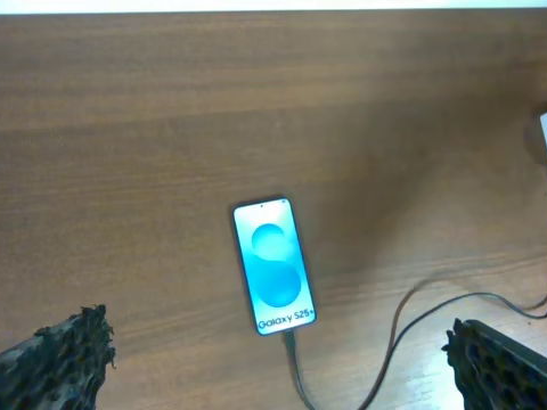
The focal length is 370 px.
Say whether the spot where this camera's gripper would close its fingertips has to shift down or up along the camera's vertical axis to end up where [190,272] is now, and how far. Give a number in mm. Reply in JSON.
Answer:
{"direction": "down", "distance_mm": 47}

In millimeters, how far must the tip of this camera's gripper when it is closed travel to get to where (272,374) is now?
385

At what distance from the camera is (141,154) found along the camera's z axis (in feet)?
1.518

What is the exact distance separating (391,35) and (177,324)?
513mm

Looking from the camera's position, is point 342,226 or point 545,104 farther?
point 545,104

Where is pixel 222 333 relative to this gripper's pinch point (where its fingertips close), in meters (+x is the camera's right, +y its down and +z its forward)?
(-0.062, 0.118, 0.345)

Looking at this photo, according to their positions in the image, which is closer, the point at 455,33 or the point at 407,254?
the point at 407,254

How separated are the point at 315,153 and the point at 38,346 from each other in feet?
1.485

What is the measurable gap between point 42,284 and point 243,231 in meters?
0.230

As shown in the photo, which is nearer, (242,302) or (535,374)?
(535,374)

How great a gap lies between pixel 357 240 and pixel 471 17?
43.5cm

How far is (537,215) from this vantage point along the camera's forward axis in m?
0.550

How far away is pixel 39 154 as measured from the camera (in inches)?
17.38

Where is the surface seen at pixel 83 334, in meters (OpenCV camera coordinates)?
(-0.044, 0.030, 0.087)

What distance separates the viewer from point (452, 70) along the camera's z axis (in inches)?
22.56

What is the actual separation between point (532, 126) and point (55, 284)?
718 mm

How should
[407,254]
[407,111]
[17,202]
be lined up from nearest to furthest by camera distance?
[17,202] < [407,254] < [407,111]

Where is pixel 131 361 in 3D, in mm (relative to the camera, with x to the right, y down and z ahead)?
(-159, 176, 418)

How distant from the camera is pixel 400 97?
1.791 feet

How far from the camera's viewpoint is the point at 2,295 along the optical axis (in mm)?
408

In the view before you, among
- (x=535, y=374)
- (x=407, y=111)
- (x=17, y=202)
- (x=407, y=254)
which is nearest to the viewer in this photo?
(x=535, y=374)

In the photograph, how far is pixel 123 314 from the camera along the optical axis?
1.396ft

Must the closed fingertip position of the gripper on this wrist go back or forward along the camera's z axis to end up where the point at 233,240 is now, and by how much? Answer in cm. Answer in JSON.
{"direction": "forward", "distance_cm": 36.8}

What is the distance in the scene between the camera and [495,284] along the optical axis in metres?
0.515

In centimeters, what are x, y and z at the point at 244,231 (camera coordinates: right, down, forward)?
(-3.5, 3.3, 45.9)

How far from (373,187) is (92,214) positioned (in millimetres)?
359

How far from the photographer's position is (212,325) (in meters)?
0.440
